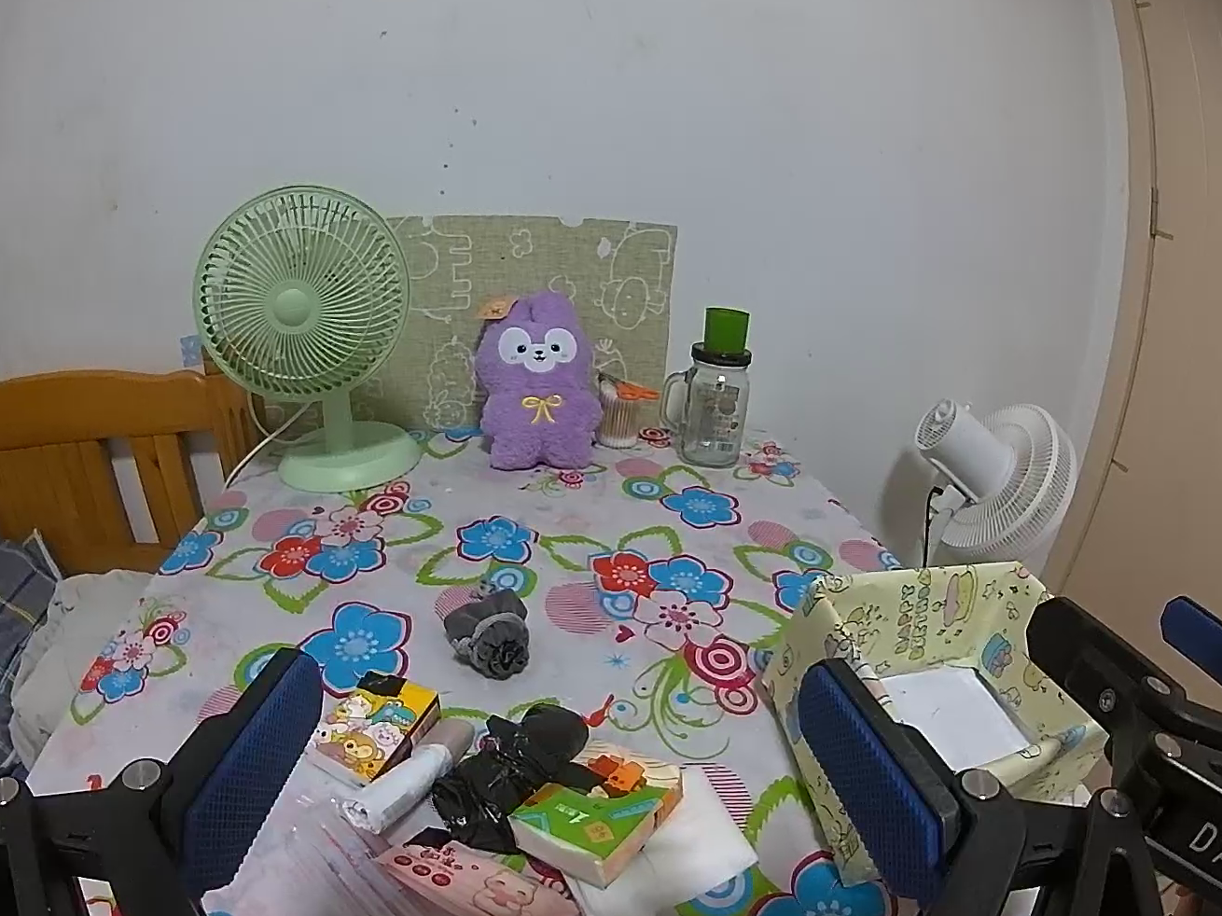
Of the purple plush toy and the grey rolled sock, the larger object in real life is the purple plush toy.
the on-screen vertical direction for getting the yellow fabric basket seen at [924, 612] to the black bag seen at [518, 770] is down
Seen from the camera, the offset of the grey rolled sock seen at [491, 634] from the black bag seen at [518, 770] is 0.9 inches to the left, 1.9 inches up and 3.6 inches forward.
With the yellow fabric basket seen at [924, 612] as the reference, the grey rolled sock lies to the left in the picture.
Pushing the black bag seen at [518, 770] to the small toothpick jar moves it, in depth from the camera, farther
For the black bag seen at [518, 770] to get to the green lid, it must be dragged across the image to the right.
The green lid, when compared with the pink pack seen at [478, 877] in the photo, sits on the right.
